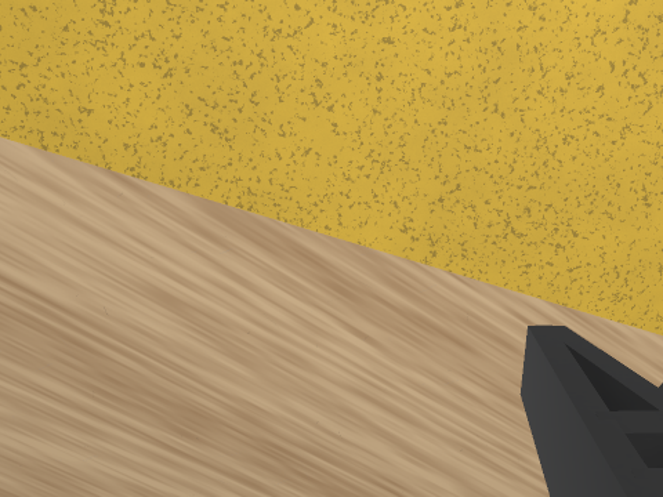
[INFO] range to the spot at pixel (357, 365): 0.402m
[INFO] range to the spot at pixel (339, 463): 0.425m
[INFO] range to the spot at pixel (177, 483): 0.423m
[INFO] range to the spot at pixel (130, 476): 0.419m
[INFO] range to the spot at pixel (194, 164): 0.354m
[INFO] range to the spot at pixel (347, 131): 0.352m
